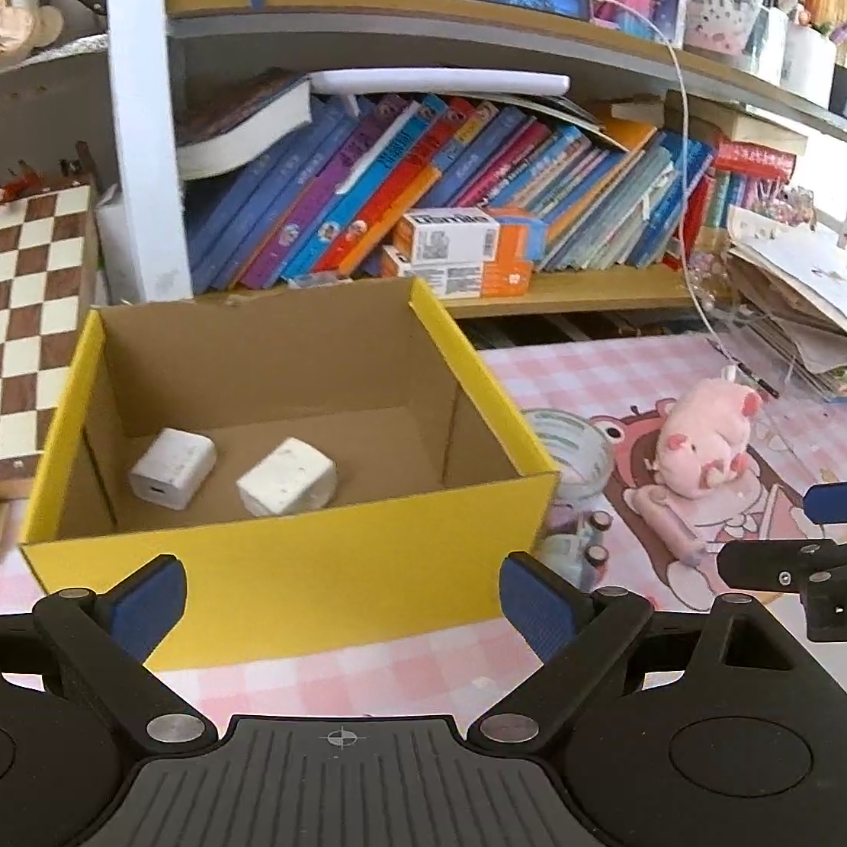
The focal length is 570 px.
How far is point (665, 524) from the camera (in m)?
0.353
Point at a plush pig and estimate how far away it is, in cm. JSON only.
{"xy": [705, 432], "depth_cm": 37.0}
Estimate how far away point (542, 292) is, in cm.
57.0
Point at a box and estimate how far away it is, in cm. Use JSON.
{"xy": [366, 370], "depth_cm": 44.3}
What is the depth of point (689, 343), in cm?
58.1
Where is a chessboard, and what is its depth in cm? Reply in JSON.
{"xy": [14, 284], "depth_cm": 39.6}
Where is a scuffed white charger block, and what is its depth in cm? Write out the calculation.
Location: (180, 460)
Edge pixels: (149, 502), (195, 434)
Size in pixels = sqrt((195 - 149)^2 + (502 - 434)^2) = 82 px
Physical size ≈ 5.8 cm
Distance = focal length * physical size / size in pixels = 570 * 5.8 / 82 = 40.3 cm
